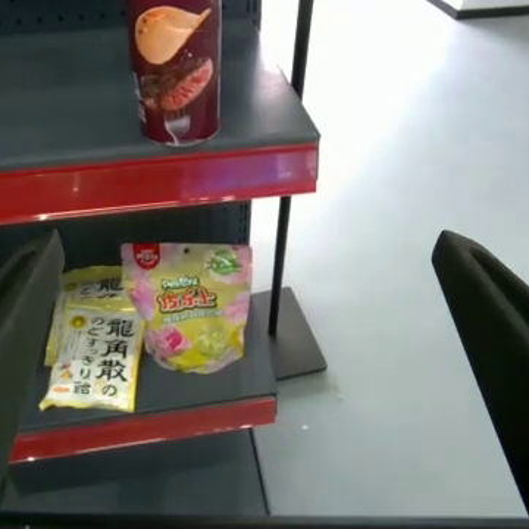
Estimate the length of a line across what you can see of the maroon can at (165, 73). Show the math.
Real size ≈ 6.3 cm
Edge pixels: (134, 73), (219, 73)
Size in pixels = 219 - 134 = 85 px
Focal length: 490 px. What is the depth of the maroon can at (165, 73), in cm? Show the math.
Distance from the camera = focal length · real size / size in pixels = 490 · 6.3 / 85 = 36.3 cm
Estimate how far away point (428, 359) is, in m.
1.40
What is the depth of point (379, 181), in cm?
198.5
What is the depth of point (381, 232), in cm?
177.8
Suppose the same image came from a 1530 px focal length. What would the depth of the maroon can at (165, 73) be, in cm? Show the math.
Distance from the camera = focal length · real size / size in pixels = 1530 · 6.3 / 85 = 113.4 cm
